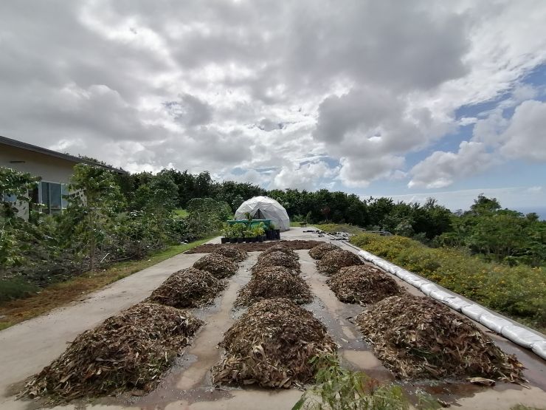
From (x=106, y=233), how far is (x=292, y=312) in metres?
7.42

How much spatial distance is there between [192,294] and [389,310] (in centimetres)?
348

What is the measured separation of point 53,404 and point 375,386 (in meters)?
2.98

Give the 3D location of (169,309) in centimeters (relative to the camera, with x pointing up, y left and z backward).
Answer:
(-153, 151, -491)

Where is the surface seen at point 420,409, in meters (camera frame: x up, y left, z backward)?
(-1.71, -1.24, -2.81)

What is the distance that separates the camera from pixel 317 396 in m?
3.12

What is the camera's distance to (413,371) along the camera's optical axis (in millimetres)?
3436

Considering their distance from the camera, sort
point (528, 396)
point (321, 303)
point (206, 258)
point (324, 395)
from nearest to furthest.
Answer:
point (324, 395), point (528, 396), point (321, 303), point (206, 258)

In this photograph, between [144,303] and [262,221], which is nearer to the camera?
[144,303]

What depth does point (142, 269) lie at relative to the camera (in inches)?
379

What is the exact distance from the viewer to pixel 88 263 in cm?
1009

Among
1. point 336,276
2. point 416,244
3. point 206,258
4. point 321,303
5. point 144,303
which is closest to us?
point 144,303

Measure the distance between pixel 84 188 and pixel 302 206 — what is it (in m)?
24.6

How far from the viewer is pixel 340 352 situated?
157 inches

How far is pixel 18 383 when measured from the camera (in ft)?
11.5

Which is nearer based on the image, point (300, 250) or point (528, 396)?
point (528, 396)

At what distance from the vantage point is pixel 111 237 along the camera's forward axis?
37.9 feet

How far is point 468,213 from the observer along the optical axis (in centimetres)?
2944

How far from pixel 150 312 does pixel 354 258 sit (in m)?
5.65

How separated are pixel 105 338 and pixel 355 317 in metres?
3.49

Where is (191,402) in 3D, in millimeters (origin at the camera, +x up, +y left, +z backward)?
(-1799, 744, -3066)

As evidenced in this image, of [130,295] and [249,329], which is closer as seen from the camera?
[249,329]

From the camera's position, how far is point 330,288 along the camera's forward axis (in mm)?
6906
